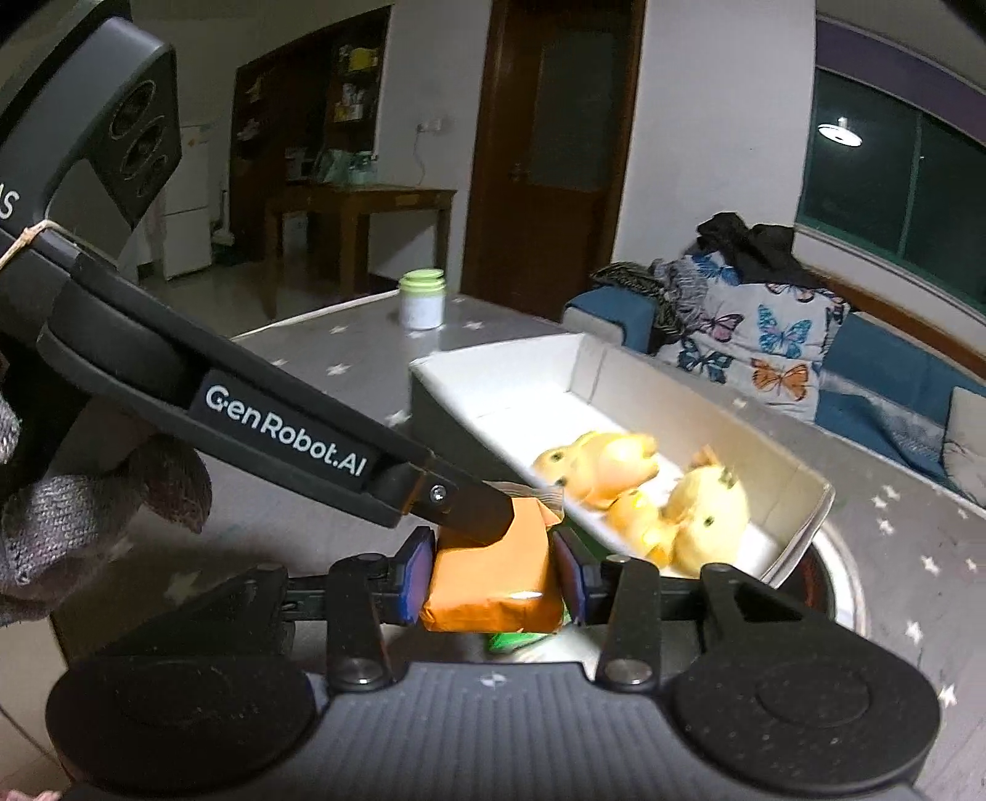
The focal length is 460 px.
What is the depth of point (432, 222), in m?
2.480
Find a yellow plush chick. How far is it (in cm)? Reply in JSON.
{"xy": [597, 468], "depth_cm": 30.5}
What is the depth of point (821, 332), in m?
1.276
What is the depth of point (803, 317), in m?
1.284
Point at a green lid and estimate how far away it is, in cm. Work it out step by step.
Position in the image: (419, 282)
Edge pixels: (398, 284), (444, 279)
Apparent size = sqrt((444 - 398)^2 + (284 - 279)^2) = 46 px
True size ≈ 6.2 cm
Distance from the camera = focal length * true size / apparent size = 460 * 6.2 / 46 = 62.0 cm
